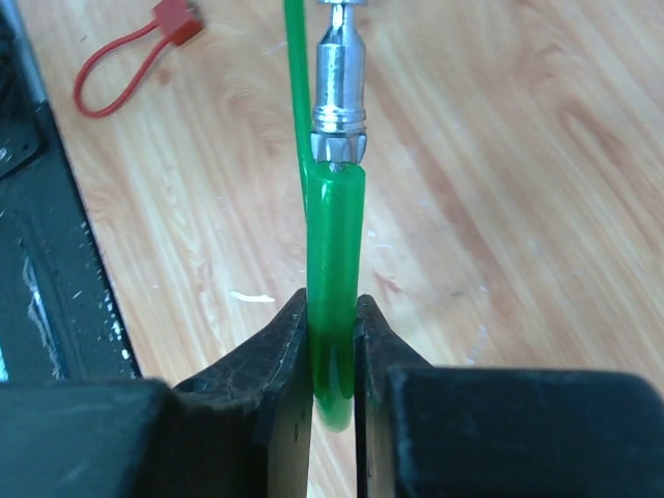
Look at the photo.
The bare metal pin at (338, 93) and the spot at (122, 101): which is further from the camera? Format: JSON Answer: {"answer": "spot at (122, 101)"}
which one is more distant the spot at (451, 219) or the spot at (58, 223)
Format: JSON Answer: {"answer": "spot at (58, 223)"}
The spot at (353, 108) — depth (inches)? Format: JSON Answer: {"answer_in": 3.8}
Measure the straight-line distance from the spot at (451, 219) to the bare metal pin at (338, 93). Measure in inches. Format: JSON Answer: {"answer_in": 8.3}
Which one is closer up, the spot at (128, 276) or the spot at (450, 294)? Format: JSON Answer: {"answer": "spot at (450, 294)"}
